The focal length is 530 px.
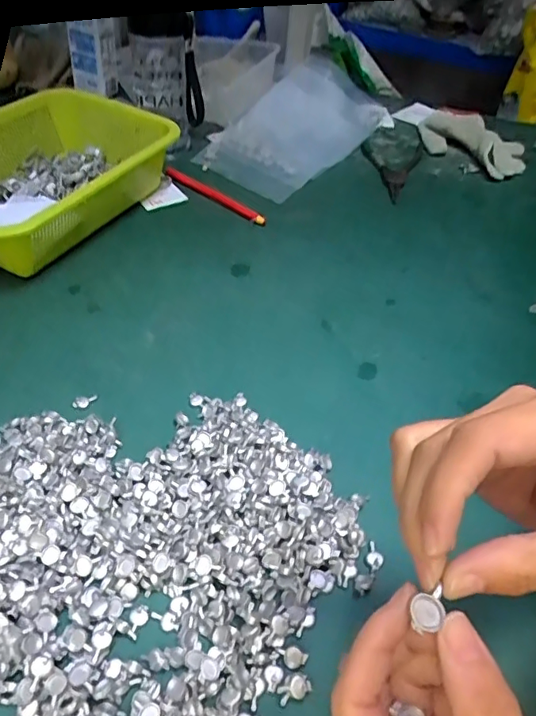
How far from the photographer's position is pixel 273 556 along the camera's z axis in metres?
0.33

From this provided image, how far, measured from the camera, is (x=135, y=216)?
61.1 cm

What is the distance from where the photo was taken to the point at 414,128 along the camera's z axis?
2.772ft

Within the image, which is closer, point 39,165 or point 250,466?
point 250,466

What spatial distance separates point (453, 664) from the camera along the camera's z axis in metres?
0.16

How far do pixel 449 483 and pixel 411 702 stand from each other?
8.3 centimetres

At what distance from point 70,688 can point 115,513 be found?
98mm

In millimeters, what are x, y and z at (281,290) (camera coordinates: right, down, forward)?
(13, -68, 532)

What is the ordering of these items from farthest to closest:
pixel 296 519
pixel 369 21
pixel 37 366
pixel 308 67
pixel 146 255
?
pixel 369 21 → pixel 308 67 → pixel 146 255 → pixel 37 366 → pixel 296 519

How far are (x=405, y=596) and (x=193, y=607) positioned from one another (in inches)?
6.91

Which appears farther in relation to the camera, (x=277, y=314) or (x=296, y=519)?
(x=277, y=314)

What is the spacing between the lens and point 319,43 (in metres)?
1.85

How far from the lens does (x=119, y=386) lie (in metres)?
0.43

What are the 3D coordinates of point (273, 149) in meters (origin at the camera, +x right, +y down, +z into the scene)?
(0.008, -0.278, 0.712)

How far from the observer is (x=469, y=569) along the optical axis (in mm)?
171

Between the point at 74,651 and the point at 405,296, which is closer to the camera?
the point at 74,651

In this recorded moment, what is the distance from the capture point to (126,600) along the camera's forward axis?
0.32 metres

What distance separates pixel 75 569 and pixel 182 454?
0.314 feet

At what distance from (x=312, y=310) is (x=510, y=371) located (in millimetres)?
185

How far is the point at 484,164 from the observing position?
2.318 feet

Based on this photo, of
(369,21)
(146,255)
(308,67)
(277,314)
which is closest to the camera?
(277,314)

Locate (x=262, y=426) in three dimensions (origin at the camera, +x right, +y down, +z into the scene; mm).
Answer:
(-4, 51, 397)

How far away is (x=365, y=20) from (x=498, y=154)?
6.136ft
